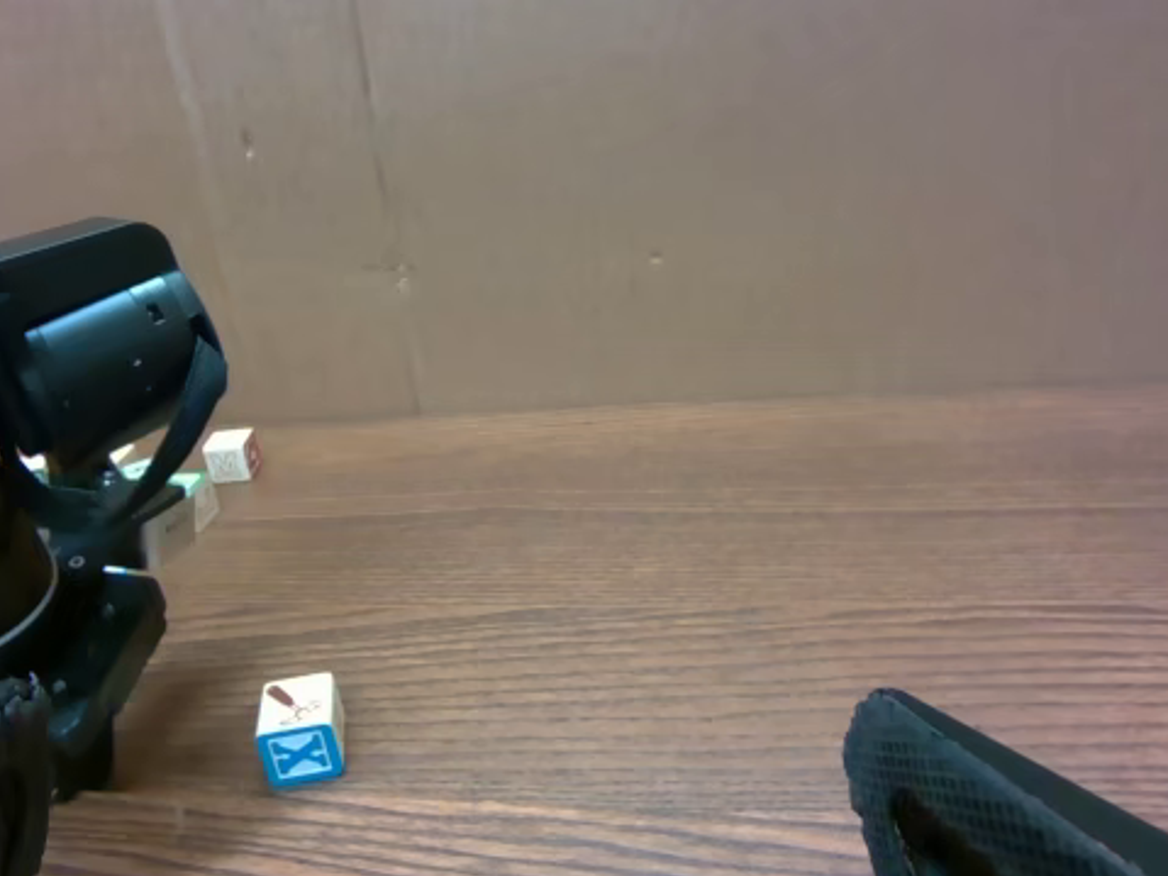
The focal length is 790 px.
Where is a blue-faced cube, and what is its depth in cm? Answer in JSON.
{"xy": [301, 743], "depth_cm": 31.5}
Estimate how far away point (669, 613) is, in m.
0.391
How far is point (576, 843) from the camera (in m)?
0.284
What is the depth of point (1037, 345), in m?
0.554
